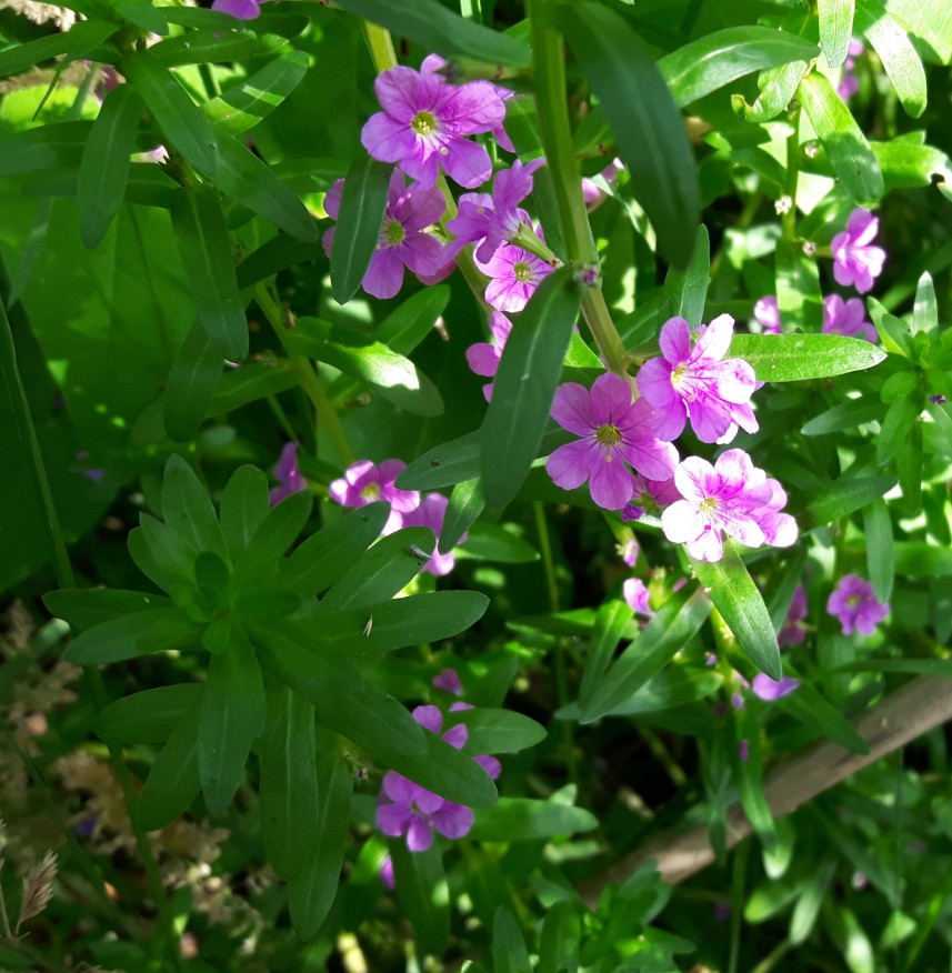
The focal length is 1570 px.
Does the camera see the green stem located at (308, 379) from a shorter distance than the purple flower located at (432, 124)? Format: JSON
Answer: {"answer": false}
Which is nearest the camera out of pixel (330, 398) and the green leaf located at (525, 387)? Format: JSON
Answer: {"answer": "green leaf located at (525, 387)"}
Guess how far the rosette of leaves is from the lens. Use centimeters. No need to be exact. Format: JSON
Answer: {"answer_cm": 17}
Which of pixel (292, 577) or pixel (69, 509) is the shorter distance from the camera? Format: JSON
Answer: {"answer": "pixel (292, 577)"}
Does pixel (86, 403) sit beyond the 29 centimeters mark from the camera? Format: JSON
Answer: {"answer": false}
